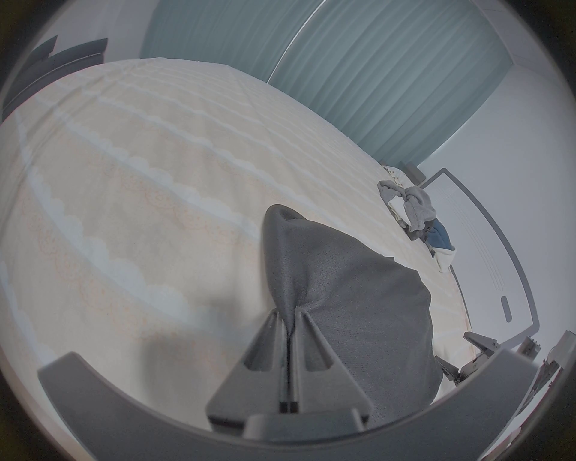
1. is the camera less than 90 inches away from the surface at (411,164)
Yes.
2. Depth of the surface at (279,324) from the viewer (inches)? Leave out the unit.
2.9
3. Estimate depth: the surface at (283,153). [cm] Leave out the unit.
23.9
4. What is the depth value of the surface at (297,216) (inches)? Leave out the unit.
6.2
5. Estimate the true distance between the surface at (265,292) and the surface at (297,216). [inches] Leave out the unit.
3.3
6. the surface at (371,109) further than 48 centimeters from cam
Yes.
